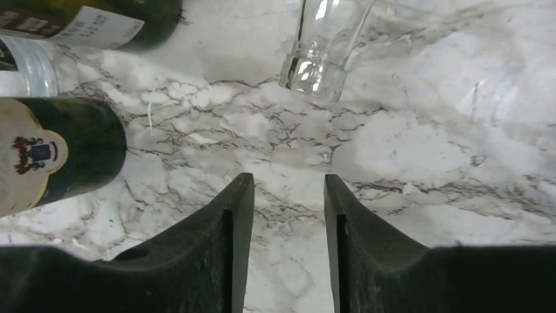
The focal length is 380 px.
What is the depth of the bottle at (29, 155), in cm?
23.4
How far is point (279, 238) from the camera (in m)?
0.262
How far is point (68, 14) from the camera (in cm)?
19.1
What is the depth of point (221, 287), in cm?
9.6
